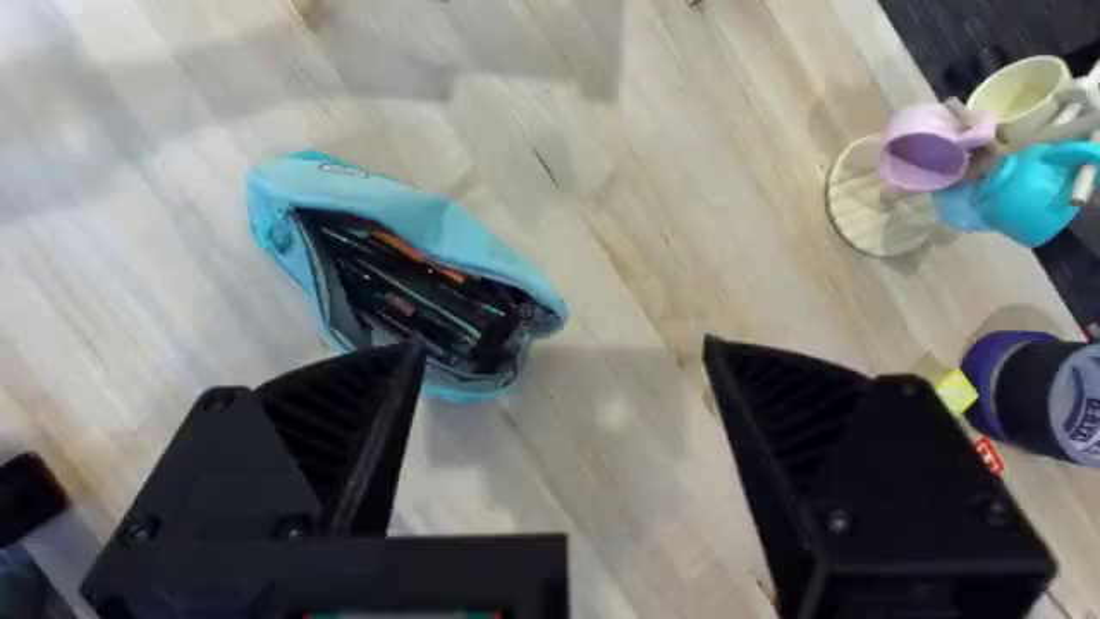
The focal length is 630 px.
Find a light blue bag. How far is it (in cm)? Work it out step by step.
Pixel: (399, 293)
Opposite edges: (246, 203), (533, 341)
Span in pixels = √((533 - 246)² + (341 - 203)²) = 318 px
Actual span ≈ 21.2 cm
Distance from the camera = focal length · actual span / span in pixels = 630 · 21.2 / 318 = 42.0 cm
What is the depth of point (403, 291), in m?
0.43
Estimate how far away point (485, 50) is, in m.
0.48
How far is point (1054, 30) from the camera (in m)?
1.52
